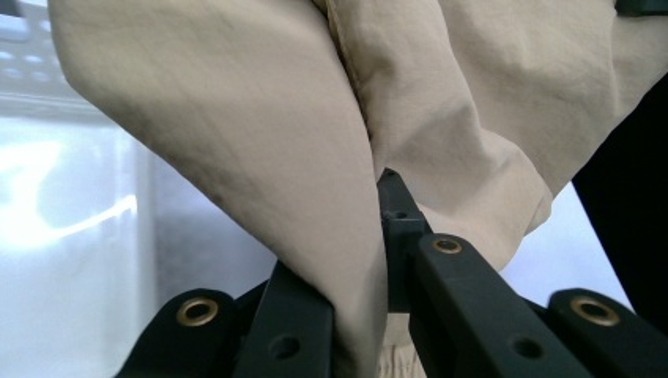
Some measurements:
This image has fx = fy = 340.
In this picture, how far from the camera is the tan cloth at [260, 148]? Report lengths in inches. Just the number.
Answer:
2.7
What's the depth to pixel [68, 139]? Report lengths in inches. Just the number.
Answer:
9.9
I want to know how far pixel [530, 148] is from the camera. Report lengths in inches. Just the number.
Answer:
7.8
